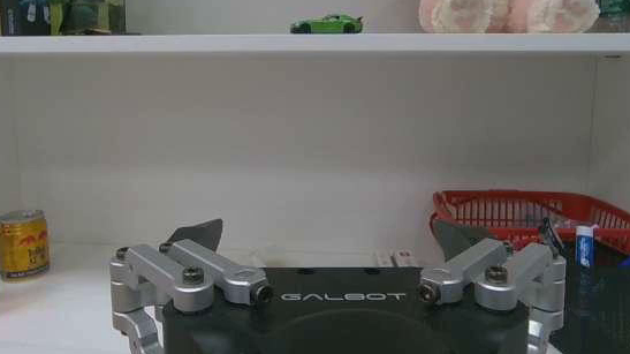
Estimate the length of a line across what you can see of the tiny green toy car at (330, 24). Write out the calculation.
True span ~ 7.6 cm
Edges: (294, 24), (362, 24)
Apparent span = 362 - 294 = 68 px
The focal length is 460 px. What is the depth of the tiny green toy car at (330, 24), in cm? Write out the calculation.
Depth = focal length * true span / apparent span = 460 * 7.6 / 68 = 51.4 cm
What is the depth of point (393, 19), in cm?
70.9
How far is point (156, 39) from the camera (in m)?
0.499
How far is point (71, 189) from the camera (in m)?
0.790
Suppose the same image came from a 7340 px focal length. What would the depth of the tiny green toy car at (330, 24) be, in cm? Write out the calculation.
Depth = focal length * true span / apparent span = 7340 * 7.6 / 68 = 820.4 cm
